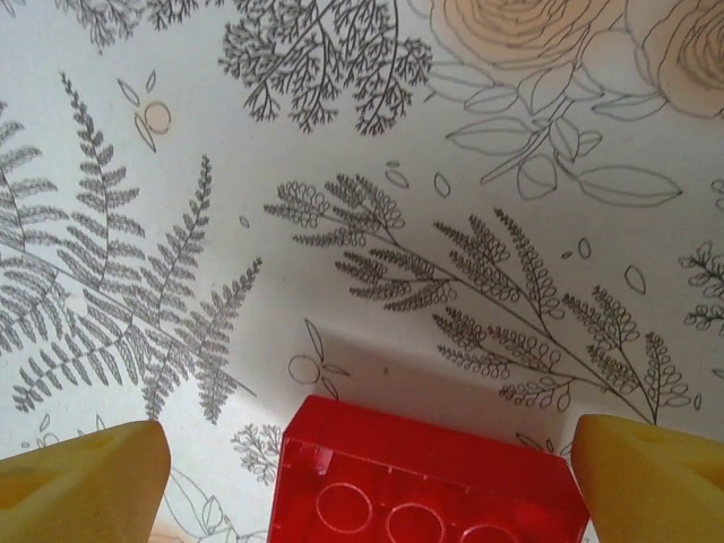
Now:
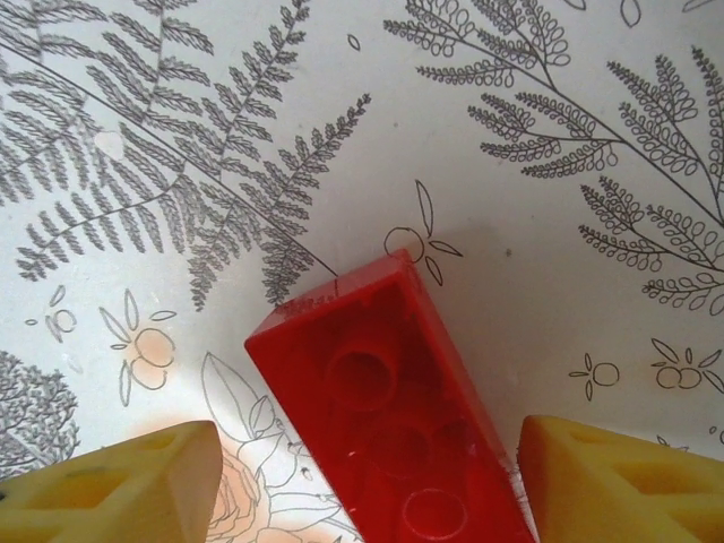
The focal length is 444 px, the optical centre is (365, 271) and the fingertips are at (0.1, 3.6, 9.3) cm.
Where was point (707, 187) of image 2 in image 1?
[531, 309]
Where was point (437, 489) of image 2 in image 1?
out of view
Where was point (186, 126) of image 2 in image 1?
[130, 289]
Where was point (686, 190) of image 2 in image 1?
[515, 313]
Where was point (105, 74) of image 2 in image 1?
[70, 255]
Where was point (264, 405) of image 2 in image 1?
[213, 504]
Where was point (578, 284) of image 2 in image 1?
[446, 392]
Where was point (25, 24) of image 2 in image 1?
[13, 225]
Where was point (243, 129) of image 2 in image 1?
[172, 289]
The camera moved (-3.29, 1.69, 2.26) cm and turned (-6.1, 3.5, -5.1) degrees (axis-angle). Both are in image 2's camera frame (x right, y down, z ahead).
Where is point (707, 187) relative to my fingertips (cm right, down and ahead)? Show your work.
Match in image 1: (531, 309)
Lens distortion: small
With the camera's turn undone = (531, 309) rotated by (6.1, -3.5, 5.1) degrees = (498, 274)
Disparity in x = 498 - 707 = -209 px
Pixels from centre = 498 - 365 = 133 px
Depth = (focal length * move right - pixels from centre * move ahead) / disparity = (444 * (-3.29) - 133 * 2.26) / (-209) = (-1460.76 - 300.58) / (-209) = -1761.34 / (-209) = 8.4 cm
Right of the camera = (x - centre x) * depth / focal length = (707 - 365) * 8.4 / 444 = 6.5 cm
Down from the camera = (y - centre y) * depth / focal length = (187 - 271) * 8.4 / 444 = -1.6 cm
From the fingertips = (right, down, depth) - fingertips = (6.5, -1.6, 8.4) - (0.1, 3.6, 9.3) = (6.4, -5.2, -0.9) cm
Would the fingertips close on that exact spot? no
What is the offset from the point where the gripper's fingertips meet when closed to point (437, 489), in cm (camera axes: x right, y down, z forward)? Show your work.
Match in image 1: out of view, so can't triangulate
Depth by eye: about 8.1 cm
Right of the camera = (x - centre x) * depth / focal length = (437 - 365) * 8.1 / 444 = 1.3 cm
Down from the camera = (y - centre y) * depth / focal length = (489 - 271) * 8.1 / 444 = 4.0 cm
From the fingertips = (right, down, depth) - fingertips = (1.3, 4.0, 8.1) - (0.1, 3.6, 9.3) = (1.2, 0.4, -1.2) cm
Would the fingertips close on that exact spot? yes
